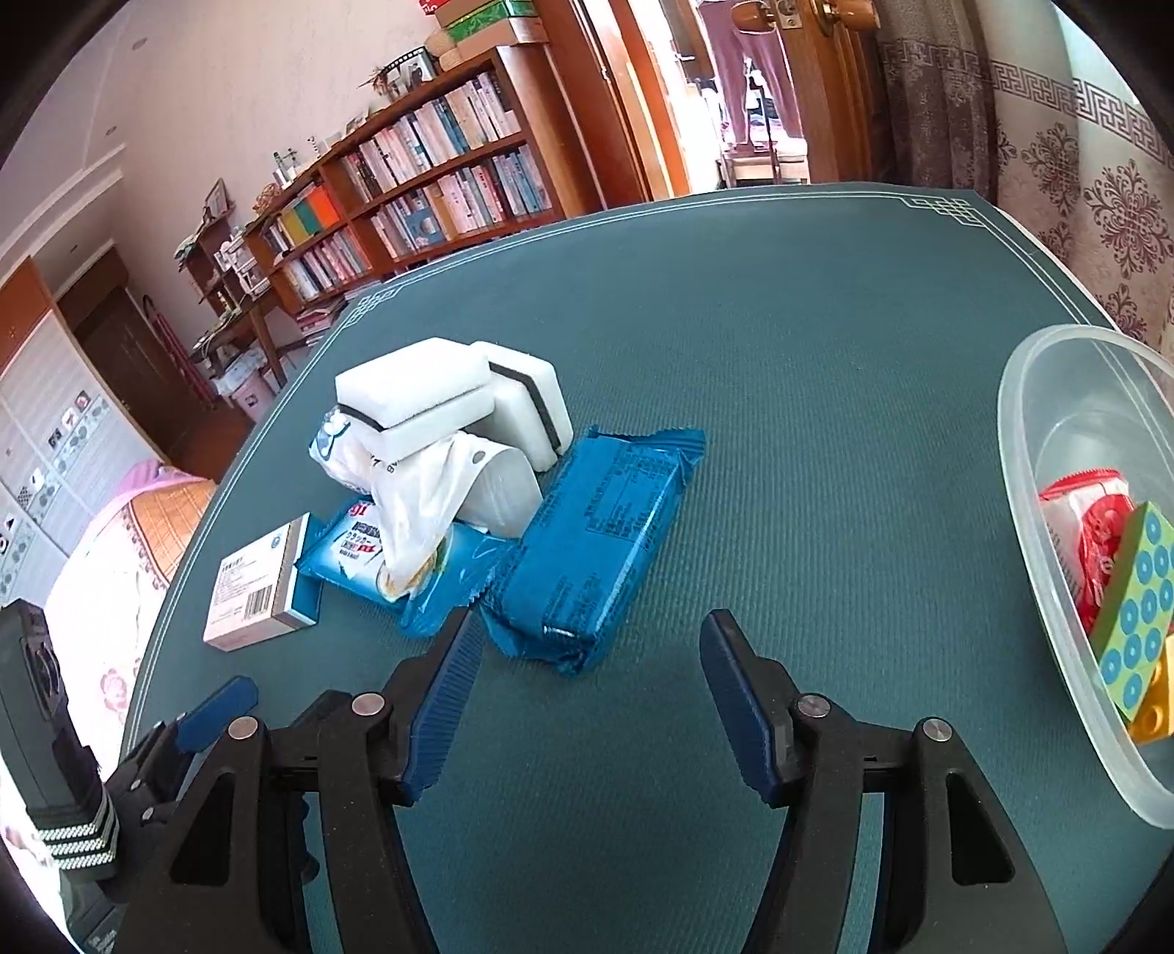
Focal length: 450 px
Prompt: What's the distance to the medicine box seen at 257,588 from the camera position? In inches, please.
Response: 7.9in

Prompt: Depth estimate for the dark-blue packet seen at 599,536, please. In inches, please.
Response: 5.8in

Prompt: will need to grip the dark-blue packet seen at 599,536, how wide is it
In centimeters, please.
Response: 4.5cm

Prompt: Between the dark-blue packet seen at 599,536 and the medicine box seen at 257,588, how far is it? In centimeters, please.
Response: 20.0cm

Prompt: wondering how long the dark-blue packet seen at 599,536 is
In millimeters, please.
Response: 91mm

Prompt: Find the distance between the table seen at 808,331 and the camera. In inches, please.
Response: 8.1in

